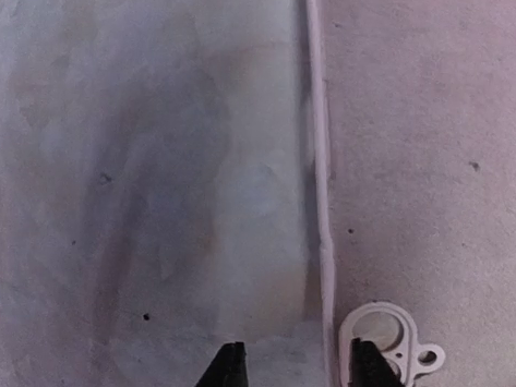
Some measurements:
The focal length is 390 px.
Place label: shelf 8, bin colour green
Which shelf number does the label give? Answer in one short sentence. The label gives shelf 8.
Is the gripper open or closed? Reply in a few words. It is open.
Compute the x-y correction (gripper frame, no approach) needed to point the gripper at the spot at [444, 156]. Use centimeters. right 4.3 and up 4.3
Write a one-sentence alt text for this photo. A robot gripper's dark fingertips reach into view over a plain, speckled surface with a pale part lying on it.
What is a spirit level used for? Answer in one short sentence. A spirit level is used to check whether a surface is level or upright.
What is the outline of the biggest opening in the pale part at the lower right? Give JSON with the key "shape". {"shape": "round"}
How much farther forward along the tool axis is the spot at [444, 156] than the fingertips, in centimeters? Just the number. 3.4
